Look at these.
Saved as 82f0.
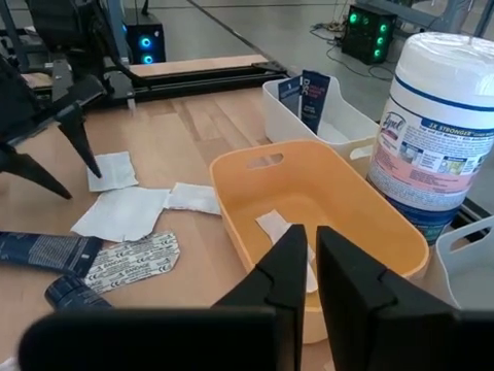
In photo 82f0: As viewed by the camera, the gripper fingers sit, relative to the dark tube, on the right.
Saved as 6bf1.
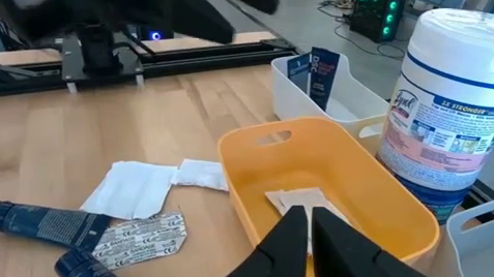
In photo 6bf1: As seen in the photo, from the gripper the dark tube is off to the right.
